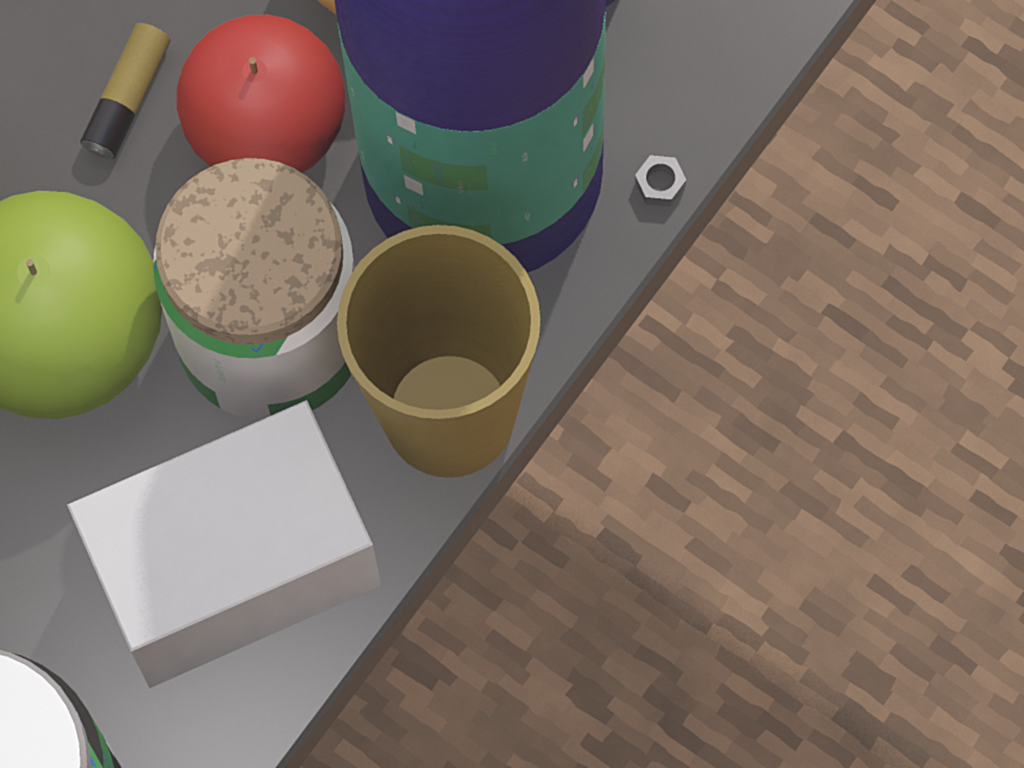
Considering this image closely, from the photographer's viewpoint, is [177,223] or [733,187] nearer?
[177,223]

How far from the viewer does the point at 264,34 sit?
1.373 meters

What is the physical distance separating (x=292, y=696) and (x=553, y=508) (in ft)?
2.760

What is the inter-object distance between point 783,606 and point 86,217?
0.903 metres

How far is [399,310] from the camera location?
1.337 m

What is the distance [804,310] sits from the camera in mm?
2224

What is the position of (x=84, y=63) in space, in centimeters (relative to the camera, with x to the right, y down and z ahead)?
(-15.8, -11.8, 142.8)

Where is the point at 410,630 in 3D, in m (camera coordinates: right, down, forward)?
(-0.057, 0.139, 2.173)

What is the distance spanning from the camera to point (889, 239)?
7.333 ft

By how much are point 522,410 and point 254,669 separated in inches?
5.26

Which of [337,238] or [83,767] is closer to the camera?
[83,767]

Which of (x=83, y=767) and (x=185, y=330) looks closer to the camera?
(x=83, y=767)

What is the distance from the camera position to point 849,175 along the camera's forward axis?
7.372 feet

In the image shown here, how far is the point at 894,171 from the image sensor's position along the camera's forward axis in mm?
2247

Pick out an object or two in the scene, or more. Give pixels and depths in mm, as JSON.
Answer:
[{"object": "box", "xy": [227, 544], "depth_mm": 1312}, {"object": "jar", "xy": [255, 286], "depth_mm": 1295}]

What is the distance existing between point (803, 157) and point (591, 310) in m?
0.872

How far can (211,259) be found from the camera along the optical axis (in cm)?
129.8

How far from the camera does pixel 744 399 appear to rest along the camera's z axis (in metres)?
2.209
